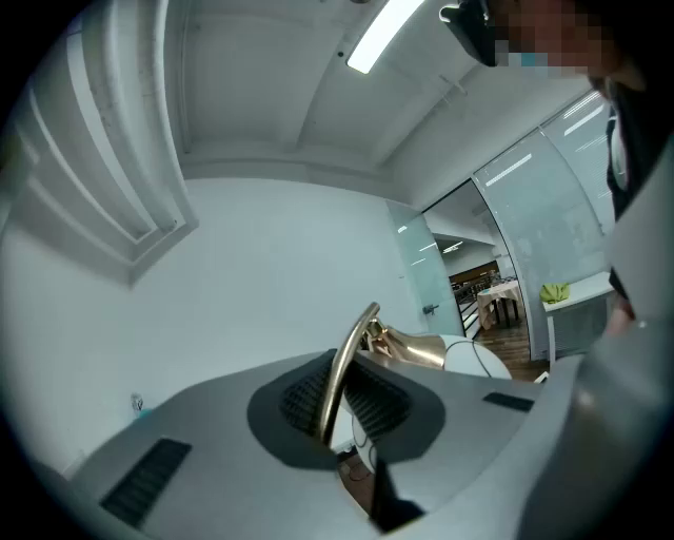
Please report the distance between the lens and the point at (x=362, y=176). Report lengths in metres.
Its depth is about 2.225 metres.
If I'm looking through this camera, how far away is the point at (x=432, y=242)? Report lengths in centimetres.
I'd estimate 205.8 centimetres.
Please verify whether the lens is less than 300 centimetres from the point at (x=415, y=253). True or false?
True.
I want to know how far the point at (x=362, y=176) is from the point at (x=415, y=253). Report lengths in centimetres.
Somewhere around 141.8 centimetres.
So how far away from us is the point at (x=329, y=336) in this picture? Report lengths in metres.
1.099 metres or so.
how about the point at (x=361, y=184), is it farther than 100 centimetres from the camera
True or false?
True.
